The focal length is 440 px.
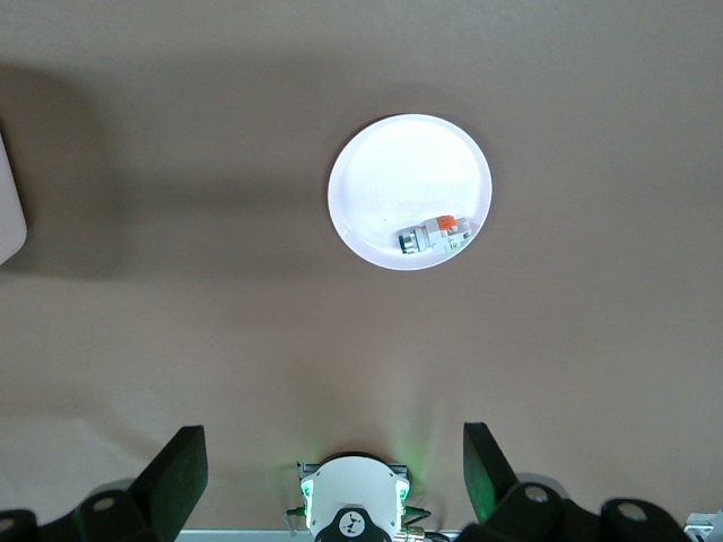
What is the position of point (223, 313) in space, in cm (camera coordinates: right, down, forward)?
(-19.3, 5.6, 59.8)

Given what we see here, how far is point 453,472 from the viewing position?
0.762m

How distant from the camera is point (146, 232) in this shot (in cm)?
53.9

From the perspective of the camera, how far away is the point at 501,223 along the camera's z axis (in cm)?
53.2

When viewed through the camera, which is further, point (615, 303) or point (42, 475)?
point (42, 475)

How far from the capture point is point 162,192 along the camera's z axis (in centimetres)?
51.5

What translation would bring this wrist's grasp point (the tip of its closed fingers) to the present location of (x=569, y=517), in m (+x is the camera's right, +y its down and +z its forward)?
(0.058, -0.003, -0.064)

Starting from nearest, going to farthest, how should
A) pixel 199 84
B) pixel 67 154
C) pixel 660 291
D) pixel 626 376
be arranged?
pixel 199 84
pixel 67 154
pixel 660 291
pixel 626 376

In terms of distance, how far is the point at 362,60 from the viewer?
1.465ft

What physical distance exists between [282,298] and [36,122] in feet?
1.114

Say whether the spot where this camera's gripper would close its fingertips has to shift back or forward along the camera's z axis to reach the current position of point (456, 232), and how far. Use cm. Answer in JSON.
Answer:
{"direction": "forward", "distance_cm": 34.3}

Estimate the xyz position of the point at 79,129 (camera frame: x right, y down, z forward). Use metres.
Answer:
(-0.315, -0.159, 0.480)

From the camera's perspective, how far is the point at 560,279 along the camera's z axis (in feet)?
1.874

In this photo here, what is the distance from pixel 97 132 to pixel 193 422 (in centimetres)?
45.6

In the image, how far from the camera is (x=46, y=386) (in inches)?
26.16

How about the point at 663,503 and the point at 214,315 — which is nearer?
the point at 214,315

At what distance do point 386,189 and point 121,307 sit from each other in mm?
396

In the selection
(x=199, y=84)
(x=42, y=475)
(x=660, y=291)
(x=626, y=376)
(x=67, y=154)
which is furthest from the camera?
(x=42, y=475)

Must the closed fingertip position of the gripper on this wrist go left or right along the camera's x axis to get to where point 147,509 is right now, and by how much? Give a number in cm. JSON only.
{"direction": "left", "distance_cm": 4.5}

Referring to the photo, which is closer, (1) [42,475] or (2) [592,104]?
(2) [592,104]

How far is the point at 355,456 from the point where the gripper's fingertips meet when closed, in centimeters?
62.2

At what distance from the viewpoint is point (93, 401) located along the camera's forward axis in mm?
680

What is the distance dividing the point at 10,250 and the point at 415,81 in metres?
0.498

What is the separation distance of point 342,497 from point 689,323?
56.9 cm

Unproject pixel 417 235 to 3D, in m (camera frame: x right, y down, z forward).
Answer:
(0.063, -0.044, 0.519)

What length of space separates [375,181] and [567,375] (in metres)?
0.417

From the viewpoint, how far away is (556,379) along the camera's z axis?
2.153 ft
